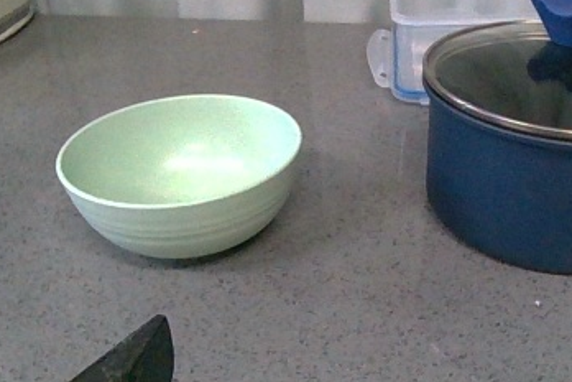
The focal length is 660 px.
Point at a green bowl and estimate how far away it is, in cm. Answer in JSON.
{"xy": [179, 178], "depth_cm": 42.4}
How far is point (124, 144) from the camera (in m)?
0.405
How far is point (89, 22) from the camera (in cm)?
75.3
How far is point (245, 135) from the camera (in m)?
0.426
